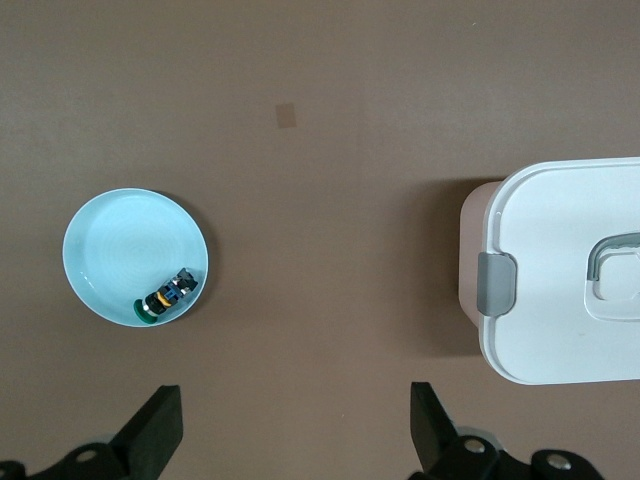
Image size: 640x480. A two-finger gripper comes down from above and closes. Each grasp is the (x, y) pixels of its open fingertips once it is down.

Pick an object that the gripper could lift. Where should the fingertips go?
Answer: [[152, 281], [176, 323]]

